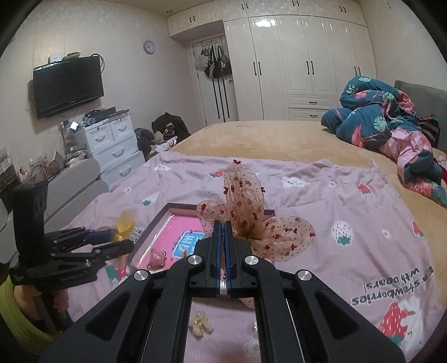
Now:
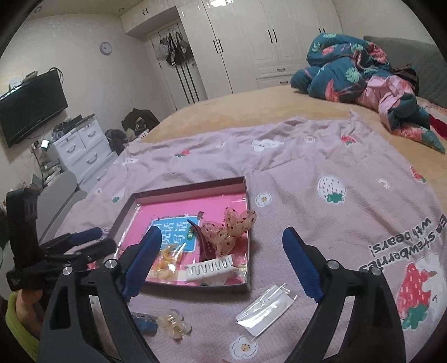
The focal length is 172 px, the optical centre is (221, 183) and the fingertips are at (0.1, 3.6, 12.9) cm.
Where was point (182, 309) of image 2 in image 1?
[208, 312]
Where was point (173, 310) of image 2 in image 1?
[201, 312]
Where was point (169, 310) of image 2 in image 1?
[198, 312]
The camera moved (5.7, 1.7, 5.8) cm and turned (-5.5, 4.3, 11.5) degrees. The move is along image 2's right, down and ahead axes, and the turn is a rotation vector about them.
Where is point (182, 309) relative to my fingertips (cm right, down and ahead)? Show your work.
In image 1: (208, 312)
Lens distortion: too large to triangulate
Estimated depth ~ 19.9 cm
Right of the camera ~ -5.8 cm
Down from the camera ~ 18.6 cm
Offset = (right, down, depth) - fingertips = (-5.8, 18.6, 19.9) - (0.1, 3.6, 12.9) = (-5.9, 15.0, 7.0) cm
Between the fingers? no
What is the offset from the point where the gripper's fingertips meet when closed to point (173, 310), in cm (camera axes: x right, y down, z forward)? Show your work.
In image 1: (201, 312)
Lens distortion: too large to triangulate
Estimated depth ~ 19.2 cm
Right of the camera ~ -7.1 cm
Down from the camera ~ 18.5 cm
Offset = (right, down, depth) - fingertips = (-7.1, 18.5, 19.2) - (0.1, 3.6, 12.9) = (-7.2, 14.9, 6.3) cm
Between the fingers? no
